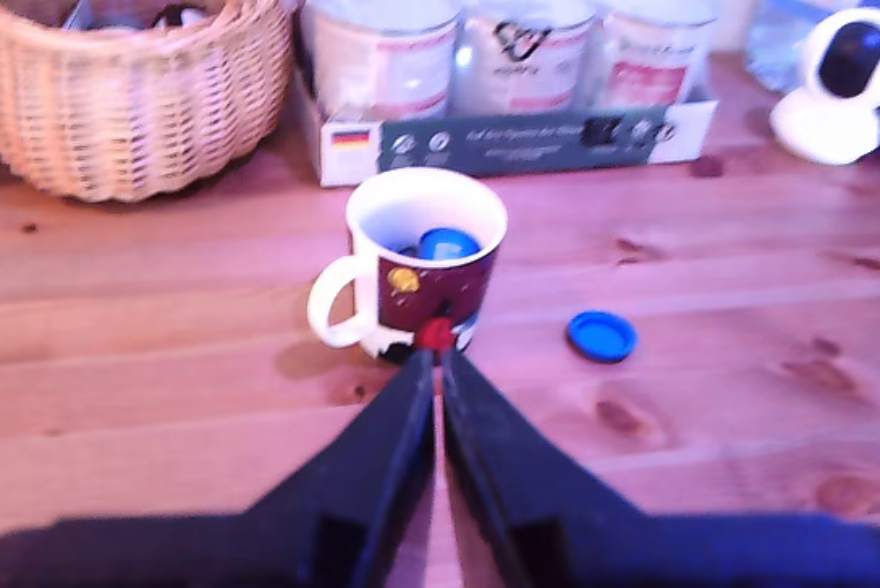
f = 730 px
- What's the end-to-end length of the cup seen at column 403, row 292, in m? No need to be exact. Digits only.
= 0.11
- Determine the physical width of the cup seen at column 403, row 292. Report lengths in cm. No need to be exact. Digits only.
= 7
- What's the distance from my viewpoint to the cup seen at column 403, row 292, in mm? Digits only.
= 356
